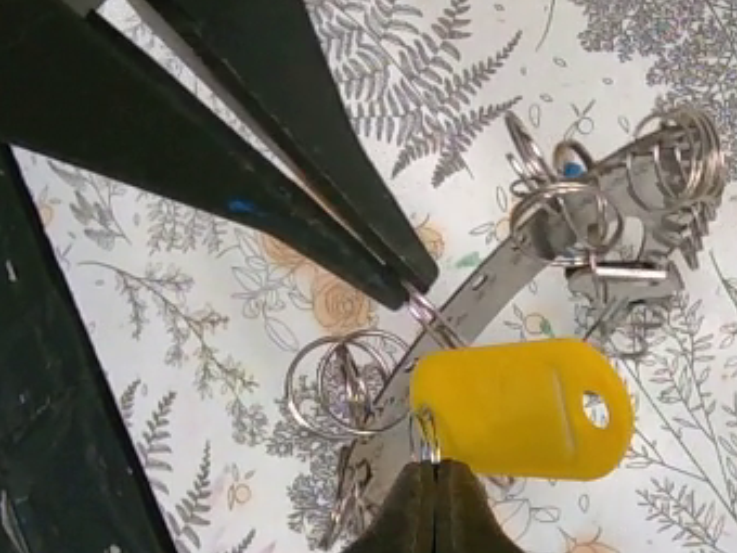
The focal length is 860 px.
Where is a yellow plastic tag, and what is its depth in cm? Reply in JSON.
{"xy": [503, 404], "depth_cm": 13.7}
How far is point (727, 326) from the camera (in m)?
0.304
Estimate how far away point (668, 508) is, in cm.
30.1
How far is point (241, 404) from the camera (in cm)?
36.0
